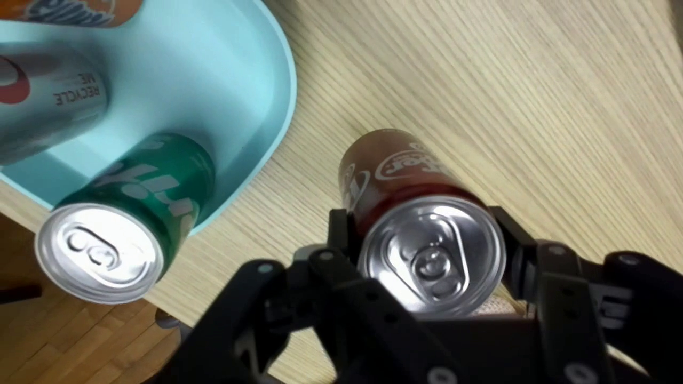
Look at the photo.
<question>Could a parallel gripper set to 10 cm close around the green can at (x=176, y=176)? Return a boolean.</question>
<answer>True</answer>
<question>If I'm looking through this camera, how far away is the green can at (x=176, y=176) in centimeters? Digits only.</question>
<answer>22</answer>
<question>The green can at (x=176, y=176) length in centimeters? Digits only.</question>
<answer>12</answer>
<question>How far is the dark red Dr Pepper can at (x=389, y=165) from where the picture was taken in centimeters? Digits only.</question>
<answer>17</answer>
